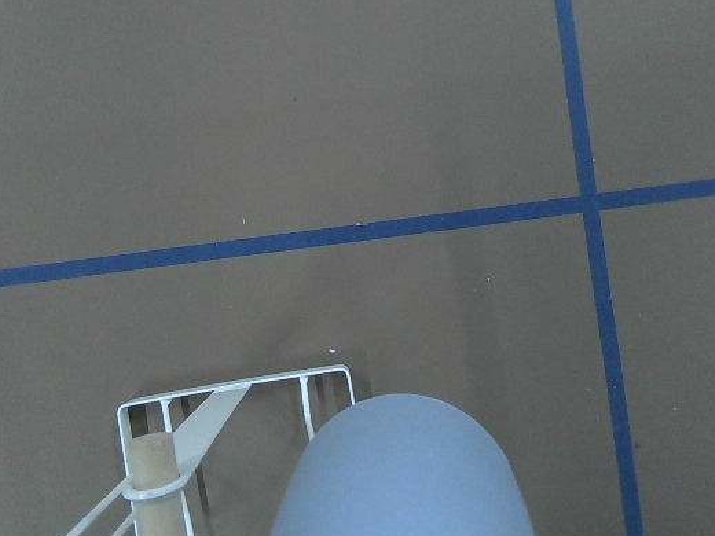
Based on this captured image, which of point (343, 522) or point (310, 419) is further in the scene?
point (310, 419)

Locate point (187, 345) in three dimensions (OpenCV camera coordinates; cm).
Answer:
(-9.9, 4.5, 37.2)

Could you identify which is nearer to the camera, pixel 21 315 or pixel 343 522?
pixel 343 522

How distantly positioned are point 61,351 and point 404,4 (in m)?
0.286

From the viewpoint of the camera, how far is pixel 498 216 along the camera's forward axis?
0.377 meters

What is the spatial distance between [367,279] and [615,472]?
0.604ft

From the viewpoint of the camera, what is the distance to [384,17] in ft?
1.232

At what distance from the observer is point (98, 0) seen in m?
0.372

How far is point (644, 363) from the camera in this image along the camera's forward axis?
37.8 centimetres

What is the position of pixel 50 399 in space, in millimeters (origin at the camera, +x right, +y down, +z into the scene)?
(-178, 76, 370)

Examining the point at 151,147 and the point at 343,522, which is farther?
the point at 151,147

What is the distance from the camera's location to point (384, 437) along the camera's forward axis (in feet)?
0.515

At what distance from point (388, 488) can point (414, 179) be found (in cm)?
25.9

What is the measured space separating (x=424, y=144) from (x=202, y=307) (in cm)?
16.1

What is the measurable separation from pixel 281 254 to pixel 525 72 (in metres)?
0.181

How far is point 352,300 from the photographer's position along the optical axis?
1.229 ft

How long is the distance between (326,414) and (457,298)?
102 mm

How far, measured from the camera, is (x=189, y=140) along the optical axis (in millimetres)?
372

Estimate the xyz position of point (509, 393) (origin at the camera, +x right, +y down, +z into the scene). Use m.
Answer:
(0.089, 0.074, 0.376)

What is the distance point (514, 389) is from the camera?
376mm

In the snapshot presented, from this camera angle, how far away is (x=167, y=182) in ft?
1.221
